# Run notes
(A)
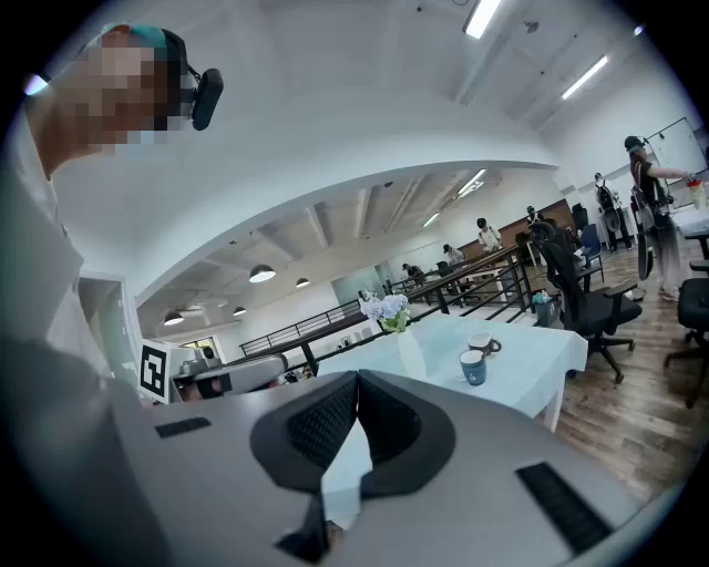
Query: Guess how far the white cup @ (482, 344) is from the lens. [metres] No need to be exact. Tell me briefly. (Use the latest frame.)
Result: Looks like 0.5 m.
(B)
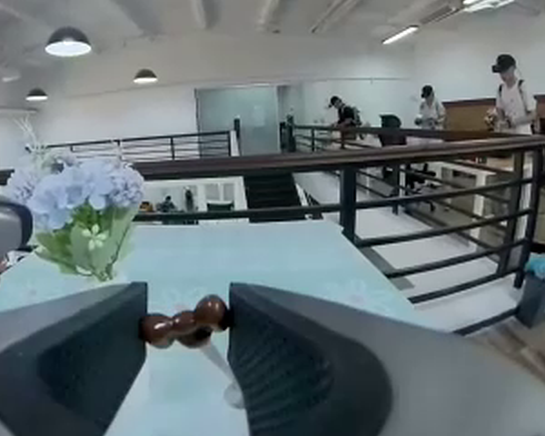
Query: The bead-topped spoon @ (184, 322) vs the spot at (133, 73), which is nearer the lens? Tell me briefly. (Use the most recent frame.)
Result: That's the bead-topped spoon @ (184, 322).
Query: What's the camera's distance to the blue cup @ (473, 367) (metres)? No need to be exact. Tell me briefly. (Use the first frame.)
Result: The blue cup @ (473, 367) sits about 0.4 m away.
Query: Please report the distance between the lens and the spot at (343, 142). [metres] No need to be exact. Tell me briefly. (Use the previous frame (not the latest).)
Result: Depth: 1.4 m.
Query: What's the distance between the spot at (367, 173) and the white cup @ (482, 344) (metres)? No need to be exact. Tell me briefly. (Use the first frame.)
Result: About 1.7 m.
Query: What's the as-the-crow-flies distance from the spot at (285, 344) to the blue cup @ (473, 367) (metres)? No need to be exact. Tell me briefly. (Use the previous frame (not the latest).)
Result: Best guess: 1.4 m.
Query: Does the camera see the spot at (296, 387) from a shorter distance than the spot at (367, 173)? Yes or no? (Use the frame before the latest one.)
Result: yes
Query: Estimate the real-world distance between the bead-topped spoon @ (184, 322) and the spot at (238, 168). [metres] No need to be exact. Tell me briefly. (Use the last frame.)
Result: I'd say 1.0 m.
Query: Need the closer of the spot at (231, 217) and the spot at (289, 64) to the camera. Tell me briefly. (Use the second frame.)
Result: The spot at (231, 217), I think.
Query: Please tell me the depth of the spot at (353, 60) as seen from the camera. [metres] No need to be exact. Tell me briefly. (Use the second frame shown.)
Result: Looks like 5.2 m.
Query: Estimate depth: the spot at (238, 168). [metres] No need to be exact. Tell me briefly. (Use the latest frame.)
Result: About 1.1 m from the camera.
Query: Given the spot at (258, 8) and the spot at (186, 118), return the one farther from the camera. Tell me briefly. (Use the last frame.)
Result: The spot at (186, 118) lies farther out.
